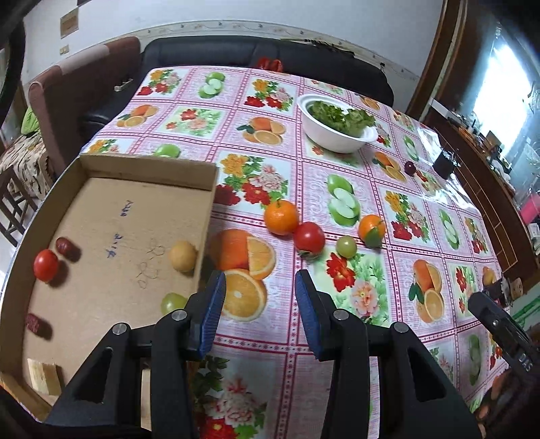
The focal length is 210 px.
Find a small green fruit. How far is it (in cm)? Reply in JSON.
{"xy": [346, 247], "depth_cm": 19.9}
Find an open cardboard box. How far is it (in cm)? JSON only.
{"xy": [111, 236], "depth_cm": 17.3}
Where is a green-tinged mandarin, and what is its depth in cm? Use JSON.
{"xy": [371, 230], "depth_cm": 20.2}
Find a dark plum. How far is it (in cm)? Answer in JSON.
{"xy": [410, 168], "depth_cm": 32.4}
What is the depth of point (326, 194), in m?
0.26
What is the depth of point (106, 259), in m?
0.16
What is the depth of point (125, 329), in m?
0.06
